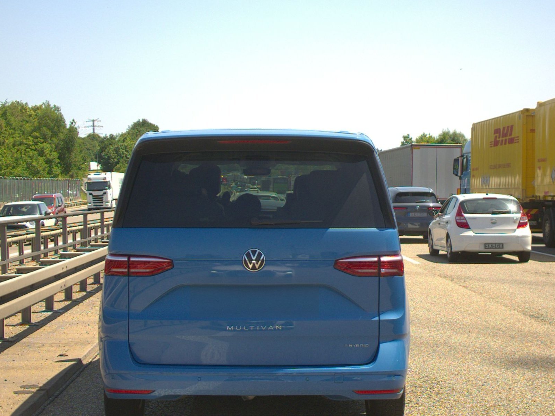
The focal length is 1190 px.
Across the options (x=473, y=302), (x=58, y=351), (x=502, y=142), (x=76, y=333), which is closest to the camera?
(x=58, y=351)

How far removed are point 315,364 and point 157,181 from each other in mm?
1392

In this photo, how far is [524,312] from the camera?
15.1 meters

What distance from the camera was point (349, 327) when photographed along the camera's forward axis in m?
6.81

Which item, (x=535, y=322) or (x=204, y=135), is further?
(x=535, y=322)

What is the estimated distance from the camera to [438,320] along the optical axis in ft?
45.5

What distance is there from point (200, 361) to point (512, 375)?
3.91 meters

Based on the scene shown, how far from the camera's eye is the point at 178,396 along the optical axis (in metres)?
6.71

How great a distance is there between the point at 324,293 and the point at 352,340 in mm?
312

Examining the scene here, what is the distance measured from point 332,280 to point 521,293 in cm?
1150

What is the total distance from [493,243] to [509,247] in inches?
14.0

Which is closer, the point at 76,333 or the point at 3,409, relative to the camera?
the point at 3,409

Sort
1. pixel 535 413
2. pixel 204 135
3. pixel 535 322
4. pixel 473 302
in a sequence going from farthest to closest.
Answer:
pixel 473 302 → pixel 535 322 → pixel 535 413 → pixel 204 135

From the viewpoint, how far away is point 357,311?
6825 mm

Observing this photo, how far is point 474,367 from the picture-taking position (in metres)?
10.2

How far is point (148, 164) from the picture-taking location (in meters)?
6.93

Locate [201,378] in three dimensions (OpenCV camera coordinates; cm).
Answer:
(-43, 96, 672)

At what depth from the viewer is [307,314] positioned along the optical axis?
6807 mm

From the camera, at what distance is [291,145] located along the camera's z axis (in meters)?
6.78

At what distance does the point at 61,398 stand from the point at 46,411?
1.84 feet

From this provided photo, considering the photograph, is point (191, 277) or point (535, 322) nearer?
point (191, 277)

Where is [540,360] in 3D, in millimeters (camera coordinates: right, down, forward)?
(2365, 1360, 10714)

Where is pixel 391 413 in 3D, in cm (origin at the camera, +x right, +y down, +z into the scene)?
(65, 117, 679)
